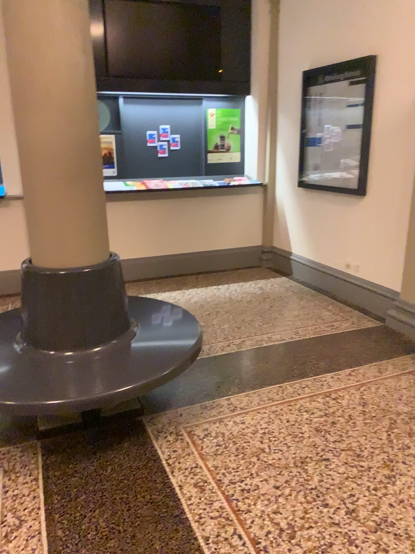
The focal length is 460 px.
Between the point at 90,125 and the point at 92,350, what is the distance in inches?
43.7

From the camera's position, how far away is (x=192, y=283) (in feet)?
16.3

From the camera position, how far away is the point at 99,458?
7.19 ft

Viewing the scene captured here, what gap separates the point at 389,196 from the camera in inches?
147

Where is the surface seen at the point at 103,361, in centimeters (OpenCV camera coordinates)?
(-50, 44, 224)

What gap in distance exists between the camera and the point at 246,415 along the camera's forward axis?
2541 mm

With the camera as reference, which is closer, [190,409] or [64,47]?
[64,47]

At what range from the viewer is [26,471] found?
212 cm

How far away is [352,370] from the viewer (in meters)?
3.02

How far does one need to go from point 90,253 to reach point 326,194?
9.25 ft

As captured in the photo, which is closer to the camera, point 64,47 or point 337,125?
point 64,47

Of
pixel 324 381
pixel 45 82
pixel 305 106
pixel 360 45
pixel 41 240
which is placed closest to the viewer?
pixel 45 82

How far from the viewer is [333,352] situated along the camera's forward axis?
10.8ft

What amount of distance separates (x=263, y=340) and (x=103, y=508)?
73.9 inches

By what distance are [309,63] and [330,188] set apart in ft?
4.13

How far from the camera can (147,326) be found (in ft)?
8.71

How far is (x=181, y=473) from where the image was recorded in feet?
6.87

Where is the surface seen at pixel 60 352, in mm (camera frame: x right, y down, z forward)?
(-731, 409, 2301)

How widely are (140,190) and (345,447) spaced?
3418 millimetres

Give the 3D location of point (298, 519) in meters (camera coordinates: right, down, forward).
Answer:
(0.37, 0.99, 1.83)

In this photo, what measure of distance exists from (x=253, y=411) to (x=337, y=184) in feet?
8.21

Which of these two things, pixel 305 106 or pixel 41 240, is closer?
pixel 41 240

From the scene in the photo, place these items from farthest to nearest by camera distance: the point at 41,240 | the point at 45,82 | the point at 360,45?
the point at 360,45
the point at 41,240
the point at 45,82
